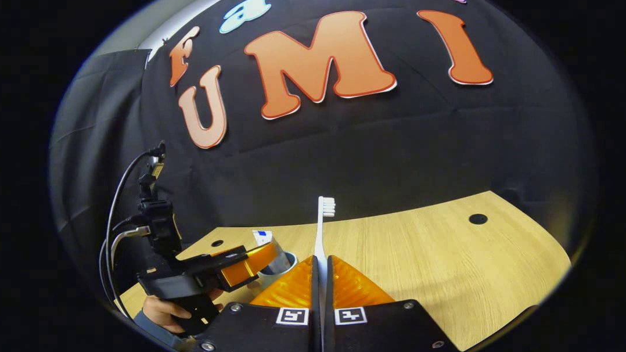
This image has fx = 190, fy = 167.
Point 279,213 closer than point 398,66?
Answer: No
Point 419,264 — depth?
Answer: Around 27.1cm
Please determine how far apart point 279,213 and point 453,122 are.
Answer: Around 60.6cm
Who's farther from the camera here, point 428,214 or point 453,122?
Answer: Point 428,214
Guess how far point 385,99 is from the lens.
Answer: Around 37.8cm
